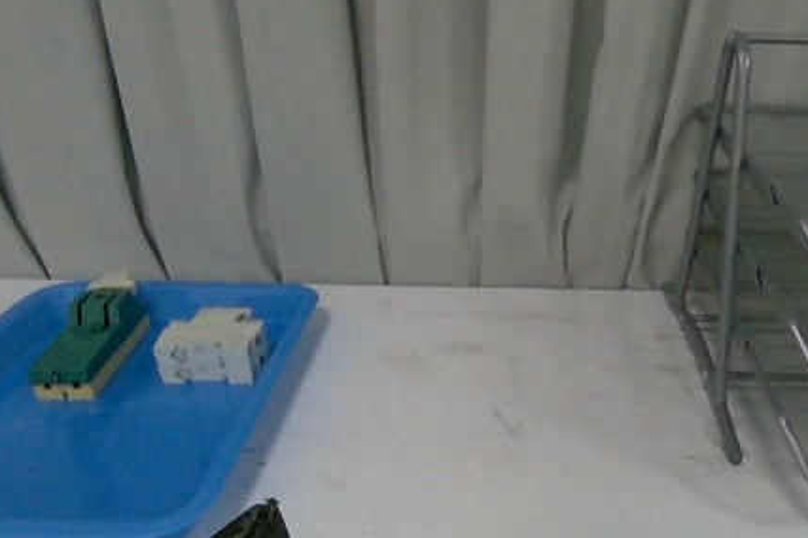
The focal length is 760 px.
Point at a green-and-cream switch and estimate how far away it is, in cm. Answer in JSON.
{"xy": [89, 341], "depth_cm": 59.0}
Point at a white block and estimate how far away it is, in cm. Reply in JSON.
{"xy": [210, 347], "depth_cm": 58.2}
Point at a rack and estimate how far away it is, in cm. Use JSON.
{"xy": [725, 247], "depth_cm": 53.2}
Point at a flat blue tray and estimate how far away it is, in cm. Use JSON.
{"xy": [21, 465], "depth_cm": 51.4}
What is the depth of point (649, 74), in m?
0.621
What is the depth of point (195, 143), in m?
0.665
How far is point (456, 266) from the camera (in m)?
0.742
